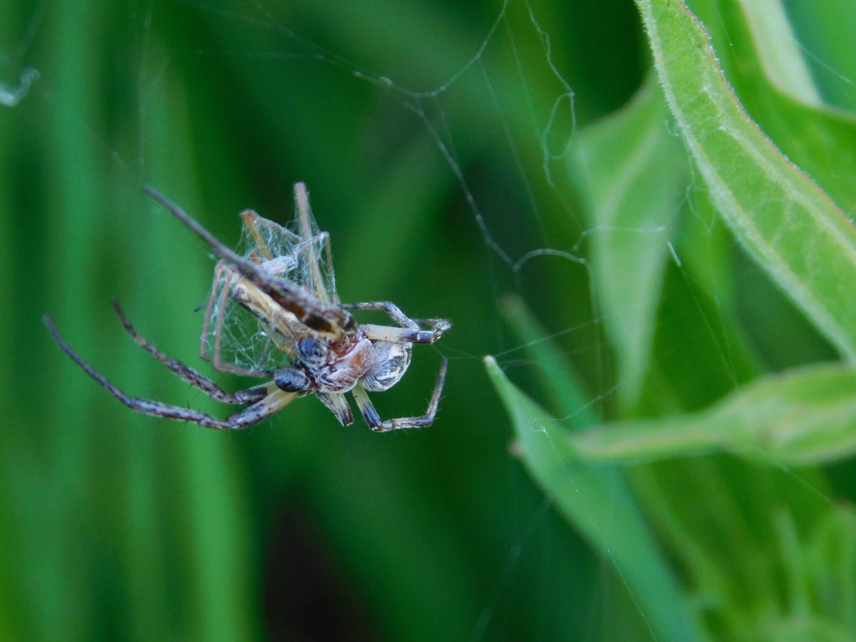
What's the camera's distance to the spot at pixel column 655, row 477?
[A] 7 inches
[B] 4 inches
[C] 2 inches
[D] 1 inch
-> C
What's the camera's distance to the green leaf near column 632, row 220? Report lengths in inches. Roughly is fine.
-> 2 inches
What's the camera's distance to the spider?
[A] 2 inches
[B] 5 inches
-> A
What's the camera's distance to the spot at pixel column 104, row 10?
[A] 3 inches
[B] 6 inches
-> A
